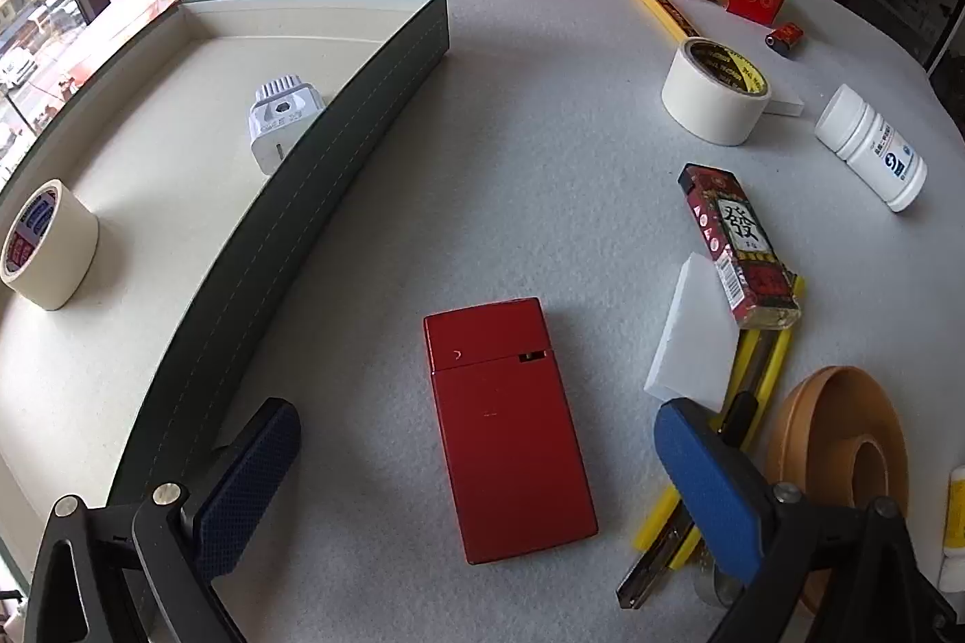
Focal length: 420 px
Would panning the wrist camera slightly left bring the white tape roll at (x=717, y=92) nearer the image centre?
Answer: No.
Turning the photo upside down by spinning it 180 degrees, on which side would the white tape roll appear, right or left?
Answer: Left.
